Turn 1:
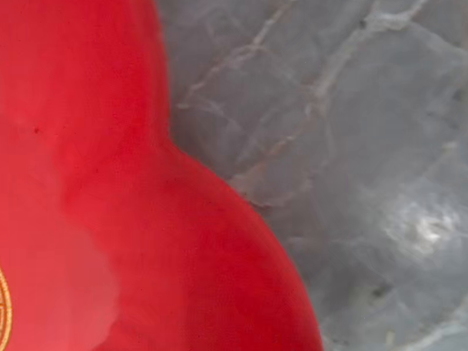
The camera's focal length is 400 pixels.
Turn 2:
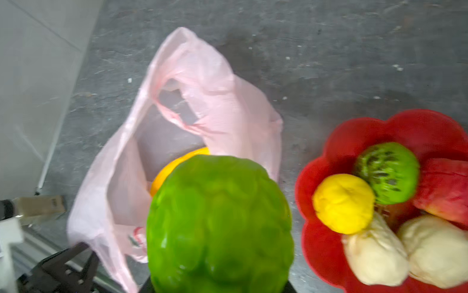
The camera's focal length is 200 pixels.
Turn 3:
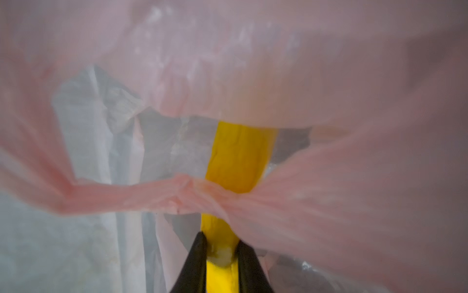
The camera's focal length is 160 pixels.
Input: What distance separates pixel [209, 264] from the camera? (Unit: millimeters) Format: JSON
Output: {"answer_mm": 88}
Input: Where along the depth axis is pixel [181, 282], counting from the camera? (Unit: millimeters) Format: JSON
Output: {"answer_mm": 65}
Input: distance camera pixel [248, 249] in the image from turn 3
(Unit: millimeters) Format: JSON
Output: {"answer_mm": 81}
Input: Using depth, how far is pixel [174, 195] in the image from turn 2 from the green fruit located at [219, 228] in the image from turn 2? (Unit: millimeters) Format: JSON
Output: {"answer_mm": 21}
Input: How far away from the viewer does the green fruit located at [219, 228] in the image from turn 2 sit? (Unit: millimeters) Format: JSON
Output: {"answer_mm": 66}
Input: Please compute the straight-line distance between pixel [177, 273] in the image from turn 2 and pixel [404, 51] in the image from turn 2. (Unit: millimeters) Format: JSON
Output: {"answer_mm": 436}
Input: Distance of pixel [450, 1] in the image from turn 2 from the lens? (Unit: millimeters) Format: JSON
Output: {"answer_mm": 344}
